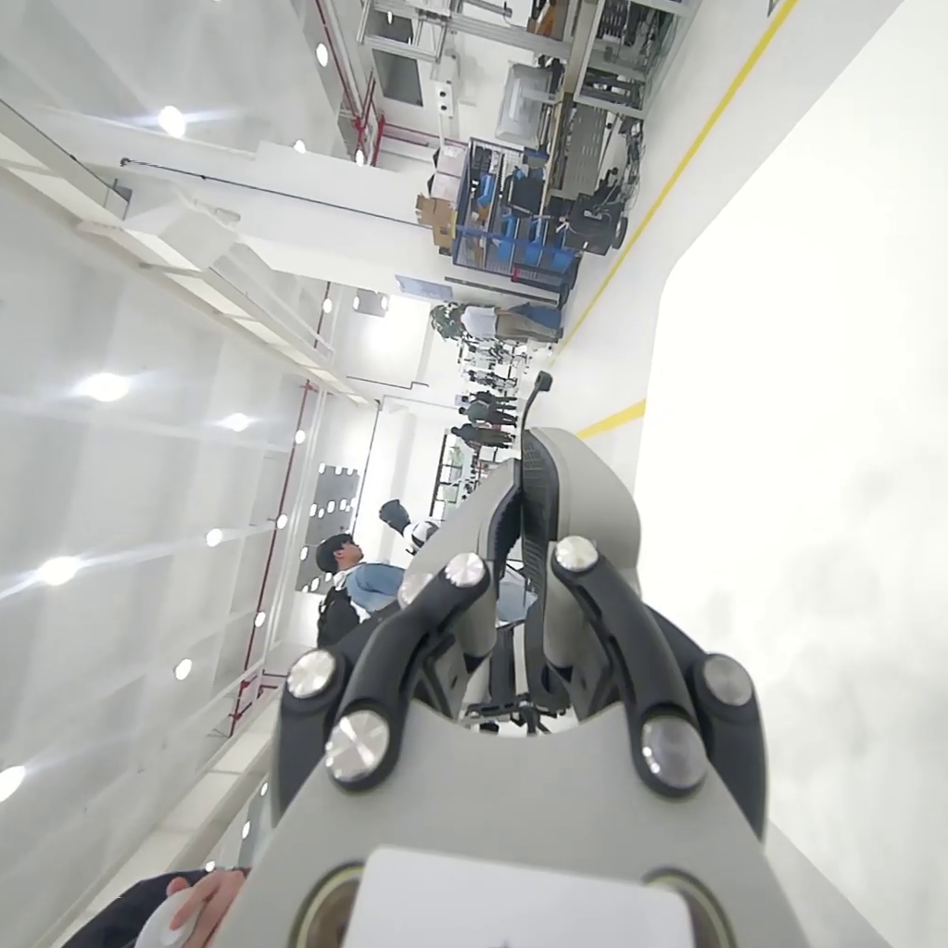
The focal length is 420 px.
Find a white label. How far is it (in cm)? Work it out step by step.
Location: (428, 913)
Endpoints: (353, 911), (687, 911)
Apparent size = 687 - 353 = 334 px
Actual size ≈ 3.6 cm
Distance from the camera = focal length · actual size / apparent size = 420 · 3.6 / 334 = 4.5 cm
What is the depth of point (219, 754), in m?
6.084
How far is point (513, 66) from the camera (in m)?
3.644
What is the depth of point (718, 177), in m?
2.022
